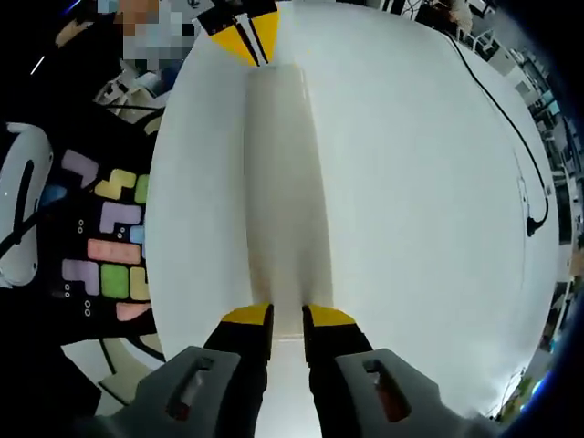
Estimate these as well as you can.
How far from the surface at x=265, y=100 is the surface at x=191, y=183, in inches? Around 4.1 inches
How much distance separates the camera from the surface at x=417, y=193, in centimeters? Around 15.2 centimeters
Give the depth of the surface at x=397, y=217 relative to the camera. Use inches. Around 5.9 inches
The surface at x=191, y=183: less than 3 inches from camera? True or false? False
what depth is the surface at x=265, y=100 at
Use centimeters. Around 15.2 centimeters
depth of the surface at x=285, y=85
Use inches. Around 6.1 inches
